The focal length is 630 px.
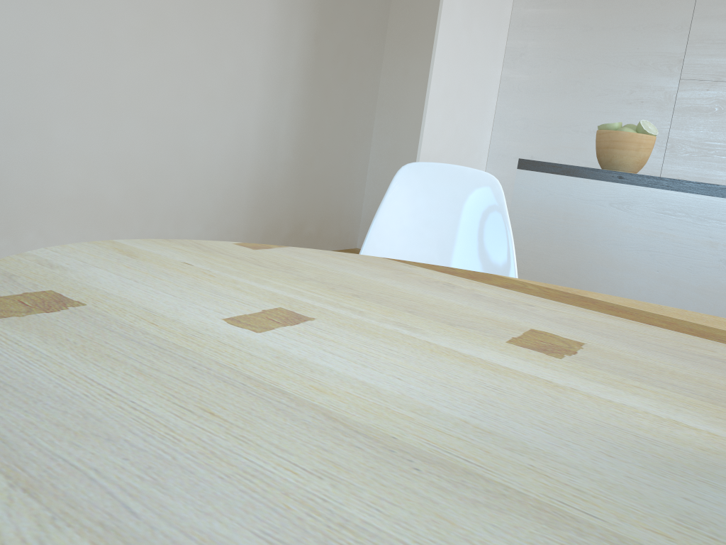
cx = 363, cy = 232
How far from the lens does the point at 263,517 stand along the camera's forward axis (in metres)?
0.31

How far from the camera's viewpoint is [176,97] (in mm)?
3731

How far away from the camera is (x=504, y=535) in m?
0.33

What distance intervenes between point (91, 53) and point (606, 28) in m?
2.99

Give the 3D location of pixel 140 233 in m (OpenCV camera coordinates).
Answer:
(-1.31, 0.01, 3.71)

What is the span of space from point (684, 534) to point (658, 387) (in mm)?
274

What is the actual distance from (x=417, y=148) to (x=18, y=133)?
313 centimetres

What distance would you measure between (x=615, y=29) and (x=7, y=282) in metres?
3.93

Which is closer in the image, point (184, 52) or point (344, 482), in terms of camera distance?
point (344, 482)

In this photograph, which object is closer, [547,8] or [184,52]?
[184,52]

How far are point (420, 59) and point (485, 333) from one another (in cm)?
482

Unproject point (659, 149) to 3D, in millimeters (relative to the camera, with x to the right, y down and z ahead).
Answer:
(1759, -496, 3728)

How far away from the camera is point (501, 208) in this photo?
1.54 m

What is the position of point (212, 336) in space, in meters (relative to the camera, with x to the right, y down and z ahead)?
(-0.14, 0.09, 0.57)

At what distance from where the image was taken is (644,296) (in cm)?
213

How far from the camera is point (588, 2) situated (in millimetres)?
3917

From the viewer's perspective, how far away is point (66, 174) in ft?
10.7

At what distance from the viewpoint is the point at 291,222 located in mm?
4847

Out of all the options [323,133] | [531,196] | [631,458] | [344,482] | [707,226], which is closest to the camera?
[344,482]

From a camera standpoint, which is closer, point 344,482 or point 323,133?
point 344,482

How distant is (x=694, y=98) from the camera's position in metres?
3.61

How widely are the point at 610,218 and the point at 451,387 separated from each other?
1.84m

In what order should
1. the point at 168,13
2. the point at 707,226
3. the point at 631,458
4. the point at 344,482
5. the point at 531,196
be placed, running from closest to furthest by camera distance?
1. the point at 344,482
2. the point at 631,458
3. the point at 707,226
4. the point at 531,196
5. the point at 168,13
